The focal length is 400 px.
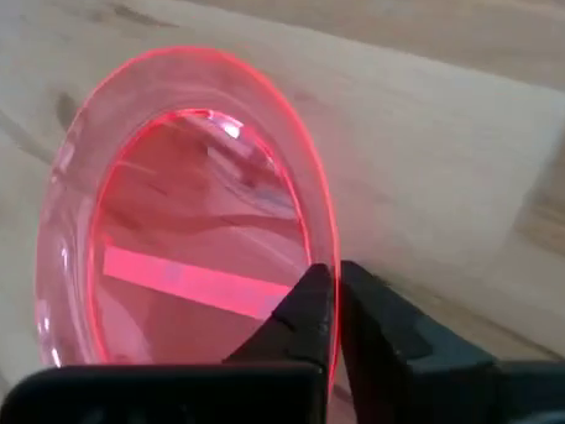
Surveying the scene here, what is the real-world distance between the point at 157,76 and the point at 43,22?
0.127 metres

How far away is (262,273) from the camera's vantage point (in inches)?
4.97

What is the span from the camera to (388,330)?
69 millimetres

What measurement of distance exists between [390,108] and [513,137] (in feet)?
0.104

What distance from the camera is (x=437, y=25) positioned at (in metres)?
0.099

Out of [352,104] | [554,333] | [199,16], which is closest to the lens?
[554,333]

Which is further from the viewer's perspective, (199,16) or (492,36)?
(199,16)

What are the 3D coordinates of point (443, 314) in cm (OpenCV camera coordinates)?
(3.9, 2.5, 9.6)

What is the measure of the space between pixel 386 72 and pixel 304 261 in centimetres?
5.7

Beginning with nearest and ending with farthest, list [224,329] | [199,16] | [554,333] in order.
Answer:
[554,333], [224,329], [199,16]

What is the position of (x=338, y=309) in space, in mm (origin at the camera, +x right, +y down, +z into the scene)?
(14, 25, 101)

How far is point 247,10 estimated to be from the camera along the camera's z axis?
0.140 metres

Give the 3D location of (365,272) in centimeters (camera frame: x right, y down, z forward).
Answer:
(2.1, 1.5, 9.9)

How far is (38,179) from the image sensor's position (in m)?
0.232

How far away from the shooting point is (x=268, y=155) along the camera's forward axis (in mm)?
128

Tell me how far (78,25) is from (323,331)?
216 mm

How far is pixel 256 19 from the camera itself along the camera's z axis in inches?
5.39

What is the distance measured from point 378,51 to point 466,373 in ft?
0.297

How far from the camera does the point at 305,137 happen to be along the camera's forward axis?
12.1 cm

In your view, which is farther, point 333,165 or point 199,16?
point 199,16

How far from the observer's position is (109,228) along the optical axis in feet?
0.589

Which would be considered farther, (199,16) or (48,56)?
(48,56)

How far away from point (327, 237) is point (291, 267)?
0.015m
